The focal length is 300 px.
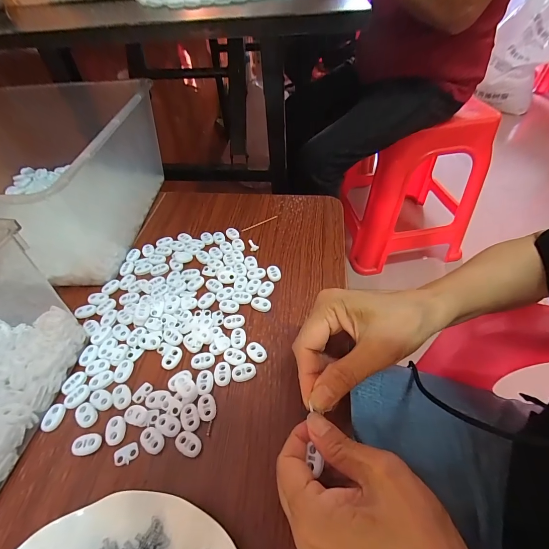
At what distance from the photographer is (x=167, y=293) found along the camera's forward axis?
13.57 inches

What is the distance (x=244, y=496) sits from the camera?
22.6 cm

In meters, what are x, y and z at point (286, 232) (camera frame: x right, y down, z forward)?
(0.017, -0.059, 0.416)

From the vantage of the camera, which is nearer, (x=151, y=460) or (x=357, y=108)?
(x=151, y=460)

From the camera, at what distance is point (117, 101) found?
0.455 m

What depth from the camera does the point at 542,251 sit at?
290mm

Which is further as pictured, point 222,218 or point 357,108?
point 357,108

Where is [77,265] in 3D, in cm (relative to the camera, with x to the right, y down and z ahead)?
(-22.7, -1.0, 34.1)

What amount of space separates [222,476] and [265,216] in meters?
0.316

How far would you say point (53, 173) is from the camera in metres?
0.503

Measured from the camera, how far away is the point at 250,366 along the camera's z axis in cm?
28.3

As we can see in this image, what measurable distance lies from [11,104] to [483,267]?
66.3 centimetres

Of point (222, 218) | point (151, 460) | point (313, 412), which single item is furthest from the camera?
point (222, 218)

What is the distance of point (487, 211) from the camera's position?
1.755 meters

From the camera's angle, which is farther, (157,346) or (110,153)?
(110,153)

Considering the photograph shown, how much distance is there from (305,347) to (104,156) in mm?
481

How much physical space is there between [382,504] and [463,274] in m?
0.216

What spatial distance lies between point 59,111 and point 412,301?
1.865ft

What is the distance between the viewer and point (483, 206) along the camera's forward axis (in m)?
1.756

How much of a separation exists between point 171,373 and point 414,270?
0.955 metres

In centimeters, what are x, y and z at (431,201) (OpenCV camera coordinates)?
(62.9, -29.1, 118.9)

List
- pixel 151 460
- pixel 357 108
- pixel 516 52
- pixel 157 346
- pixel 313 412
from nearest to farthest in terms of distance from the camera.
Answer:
pixel 313 412 < pixel 151 460 < pixel 157 346 < pixel 357 108 < pixel 516 52

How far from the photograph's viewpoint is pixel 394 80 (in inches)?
25.89
